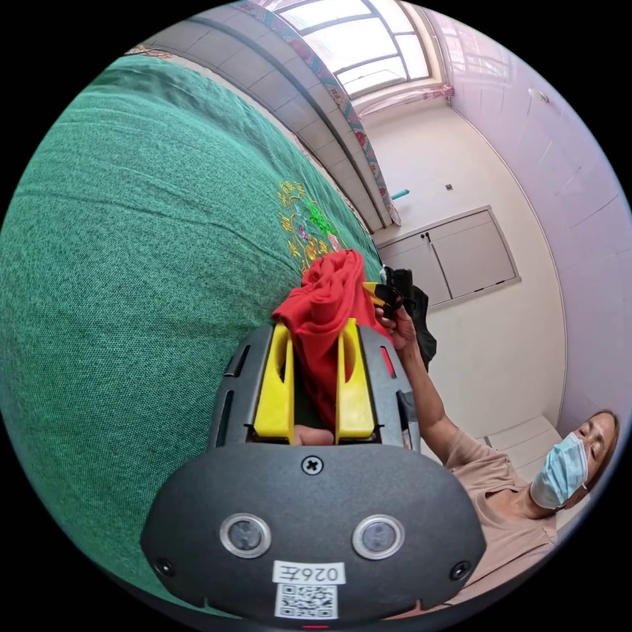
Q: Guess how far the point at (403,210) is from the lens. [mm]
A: 2905
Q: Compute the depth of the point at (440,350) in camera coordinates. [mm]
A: 2770
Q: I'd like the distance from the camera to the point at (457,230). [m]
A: 2.488
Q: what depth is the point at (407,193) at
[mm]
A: 2708
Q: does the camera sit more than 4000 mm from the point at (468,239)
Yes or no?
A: no
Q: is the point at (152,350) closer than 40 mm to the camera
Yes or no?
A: no
